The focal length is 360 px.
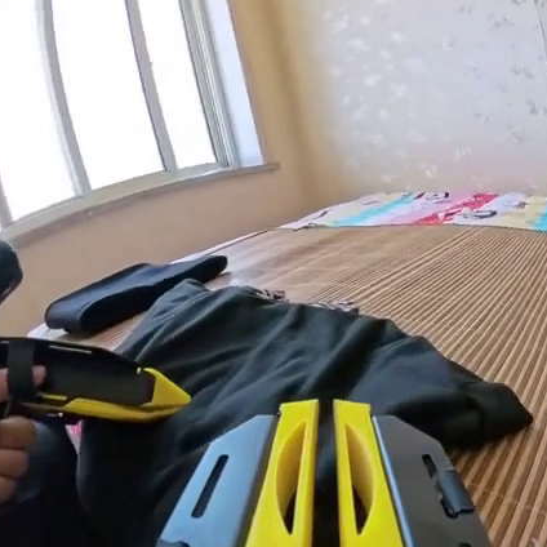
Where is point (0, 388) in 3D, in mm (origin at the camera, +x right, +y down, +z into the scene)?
(-204, 64, 220)

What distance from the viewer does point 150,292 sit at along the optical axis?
33.05 inches

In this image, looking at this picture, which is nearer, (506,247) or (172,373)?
(172,373)

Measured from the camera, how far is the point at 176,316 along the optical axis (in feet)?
1.498

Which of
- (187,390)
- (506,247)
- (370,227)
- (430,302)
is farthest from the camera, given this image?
(370,227)

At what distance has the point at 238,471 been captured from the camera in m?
0.080

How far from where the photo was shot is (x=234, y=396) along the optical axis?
0.299 meters

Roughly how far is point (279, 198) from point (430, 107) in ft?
3.498

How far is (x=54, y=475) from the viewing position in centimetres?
38.9

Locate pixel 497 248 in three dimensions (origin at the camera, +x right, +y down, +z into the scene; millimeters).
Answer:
(516, -94, 779)

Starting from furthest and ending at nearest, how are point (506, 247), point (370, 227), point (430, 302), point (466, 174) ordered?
point (466, 174) > point (370, 227) > point (506, 247) > point (430, 302)

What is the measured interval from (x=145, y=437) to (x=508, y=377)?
0.362 meters

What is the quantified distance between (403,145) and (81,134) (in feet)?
5.702

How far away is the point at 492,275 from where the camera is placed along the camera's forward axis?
1.998 feet

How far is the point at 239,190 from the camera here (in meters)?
2.271

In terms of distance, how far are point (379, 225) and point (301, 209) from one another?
1330 mm

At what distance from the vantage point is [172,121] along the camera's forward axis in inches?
88.87

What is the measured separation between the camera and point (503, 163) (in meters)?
1.680

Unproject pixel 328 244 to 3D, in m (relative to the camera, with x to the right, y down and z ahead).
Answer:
(0.157, -0.088, 1.081)

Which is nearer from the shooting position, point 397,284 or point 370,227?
point 397,284

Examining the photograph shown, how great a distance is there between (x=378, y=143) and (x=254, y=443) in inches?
92.27

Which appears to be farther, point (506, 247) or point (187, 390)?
point (506, 247)

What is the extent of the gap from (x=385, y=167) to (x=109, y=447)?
222.5 cm
